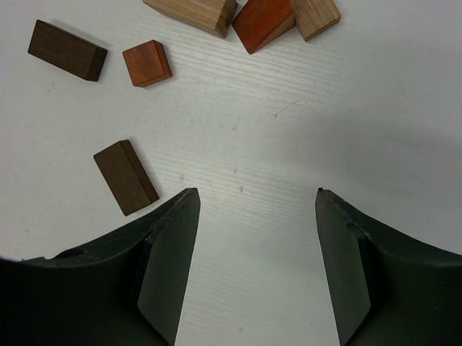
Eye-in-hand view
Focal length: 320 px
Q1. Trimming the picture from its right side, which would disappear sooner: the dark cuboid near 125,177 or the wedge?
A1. the wedge

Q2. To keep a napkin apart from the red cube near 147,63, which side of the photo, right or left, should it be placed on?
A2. right

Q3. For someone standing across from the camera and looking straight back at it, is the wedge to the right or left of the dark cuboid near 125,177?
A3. left

